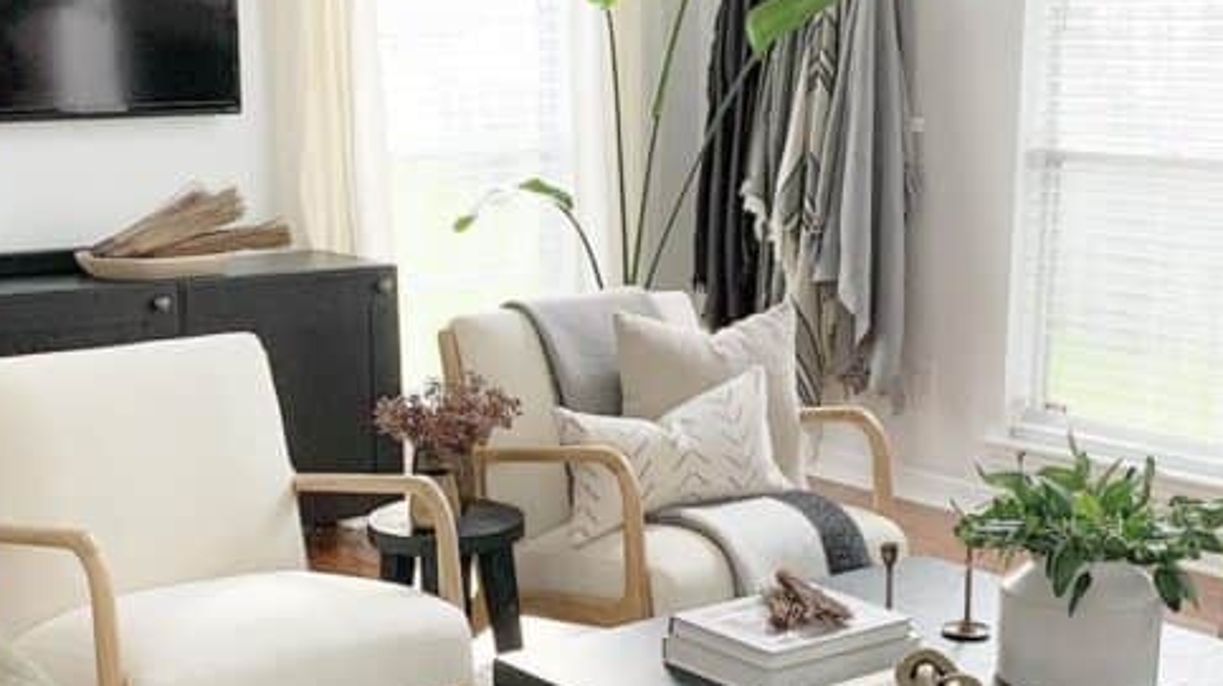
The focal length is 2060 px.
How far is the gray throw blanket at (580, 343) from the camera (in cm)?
422.3
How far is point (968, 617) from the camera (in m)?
3.057
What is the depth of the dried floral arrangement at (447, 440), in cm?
382.4
